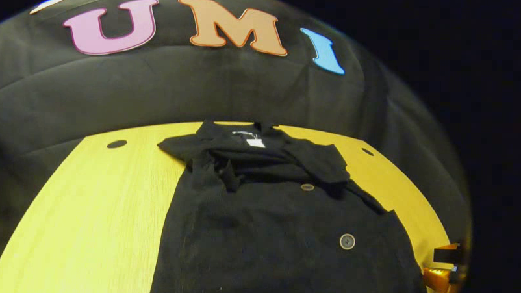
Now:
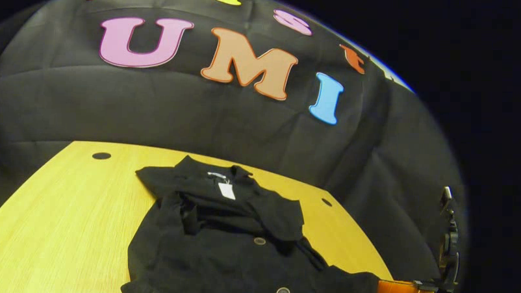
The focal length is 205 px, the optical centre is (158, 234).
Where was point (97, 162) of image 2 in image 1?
[113, 151]
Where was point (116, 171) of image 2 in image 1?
[136, 154]
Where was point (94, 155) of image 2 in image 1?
[109, 145]
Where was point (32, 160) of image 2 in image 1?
[48, 166]
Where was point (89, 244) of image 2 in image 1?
[122, 242]
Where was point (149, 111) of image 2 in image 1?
[152, 89]
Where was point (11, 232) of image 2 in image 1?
[33, 245]
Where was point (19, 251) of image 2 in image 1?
[45, 265]
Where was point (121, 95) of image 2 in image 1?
[118, 80]
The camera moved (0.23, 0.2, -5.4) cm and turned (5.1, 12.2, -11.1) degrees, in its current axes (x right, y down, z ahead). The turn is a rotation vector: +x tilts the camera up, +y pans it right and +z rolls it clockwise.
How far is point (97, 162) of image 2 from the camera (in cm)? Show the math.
Same point in image 1: (113, 151)
Lens distortion: too large to triangulate
Depth by eye ≈ 47.9 cm
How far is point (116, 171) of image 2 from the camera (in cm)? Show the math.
Same point in image 1: (136, 154)
Lens distortion: too large to triangulate
Depth by eye ≈ 45.4 cm
